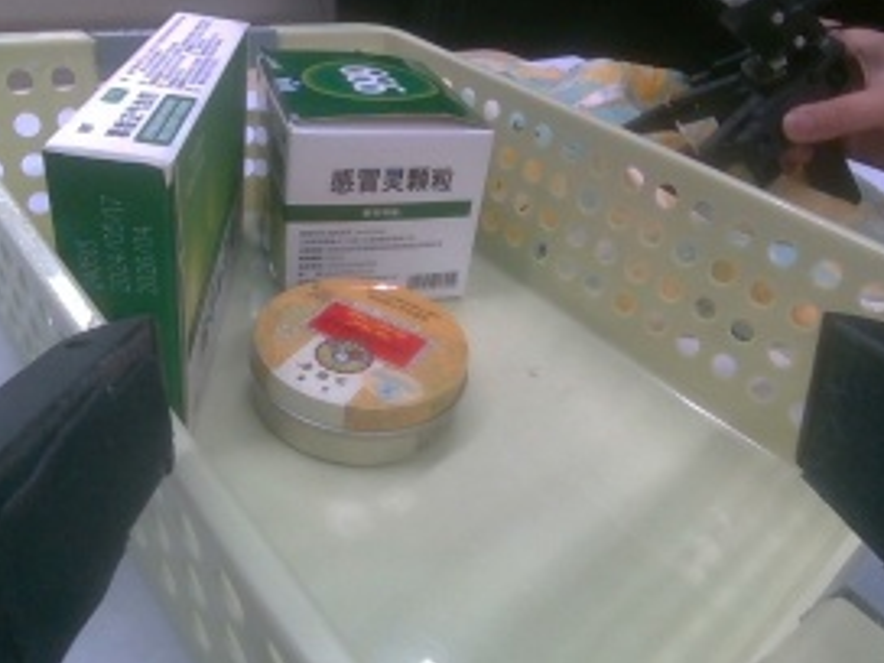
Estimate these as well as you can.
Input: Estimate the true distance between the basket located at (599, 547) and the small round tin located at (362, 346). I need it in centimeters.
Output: 9.3 centimeters.
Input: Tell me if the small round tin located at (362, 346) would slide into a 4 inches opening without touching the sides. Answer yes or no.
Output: Yes.
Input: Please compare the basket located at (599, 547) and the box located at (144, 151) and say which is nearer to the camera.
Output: The box.
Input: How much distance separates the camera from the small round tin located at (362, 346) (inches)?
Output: 8.9 inches.
